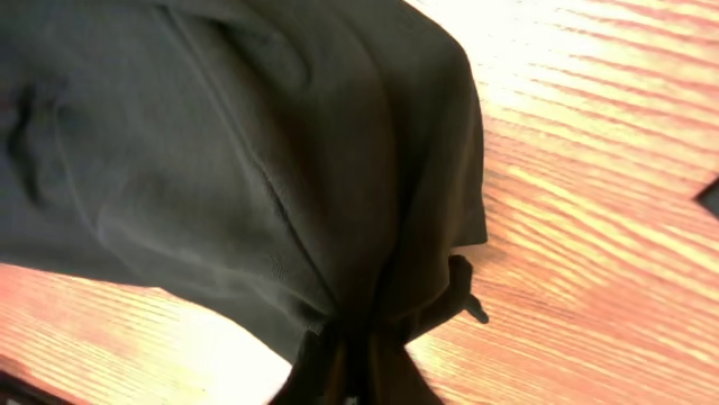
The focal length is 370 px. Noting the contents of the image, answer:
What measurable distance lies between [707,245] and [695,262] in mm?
12

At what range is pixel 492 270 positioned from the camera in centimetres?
24.4

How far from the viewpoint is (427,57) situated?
0.703 ft

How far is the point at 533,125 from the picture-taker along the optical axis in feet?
0.705

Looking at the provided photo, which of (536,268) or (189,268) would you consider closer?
(536,268)

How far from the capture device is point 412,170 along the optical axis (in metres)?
0.227

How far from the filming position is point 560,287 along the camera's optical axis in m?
0.238

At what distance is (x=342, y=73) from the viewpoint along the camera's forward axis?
8.68 inches

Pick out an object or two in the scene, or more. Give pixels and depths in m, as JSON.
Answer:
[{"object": "cloth", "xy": [282, 169], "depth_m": 0.233}]

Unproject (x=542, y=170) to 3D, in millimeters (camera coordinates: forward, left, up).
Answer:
(221, -113, 19)

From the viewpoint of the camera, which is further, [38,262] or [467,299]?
[38,262]

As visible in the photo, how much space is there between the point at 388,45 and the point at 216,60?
4.17 inches

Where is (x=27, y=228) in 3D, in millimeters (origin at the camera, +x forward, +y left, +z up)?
(293, 266, -23)

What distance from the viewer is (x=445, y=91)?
0.709 ft

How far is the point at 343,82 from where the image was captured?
0.221 meters

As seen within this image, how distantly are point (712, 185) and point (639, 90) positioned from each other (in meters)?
0.070

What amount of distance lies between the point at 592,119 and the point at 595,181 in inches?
1.46
